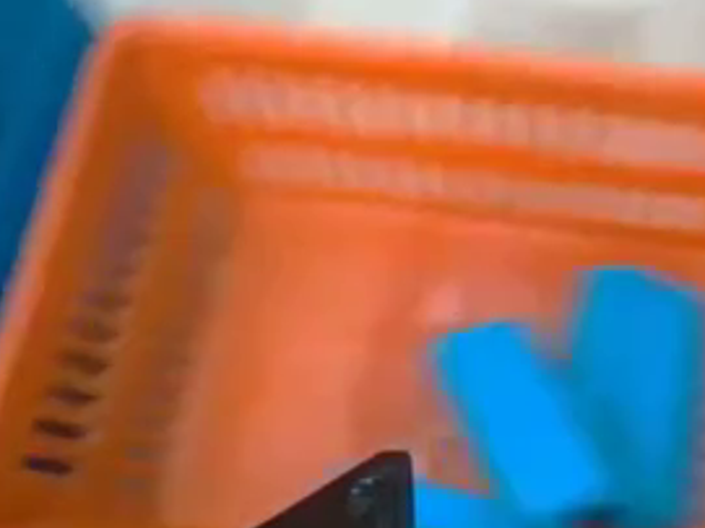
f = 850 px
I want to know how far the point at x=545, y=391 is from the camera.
7.0 in from the camera.
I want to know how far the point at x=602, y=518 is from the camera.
6.8 in from the camera.
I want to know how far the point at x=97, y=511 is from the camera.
7.4 in from the camera.
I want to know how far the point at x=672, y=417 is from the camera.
6.8 in from the camera.
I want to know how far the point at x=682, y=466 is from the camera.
6.7 in from the camera.
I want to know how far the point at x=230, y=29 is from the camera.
7.3 in from the camera.
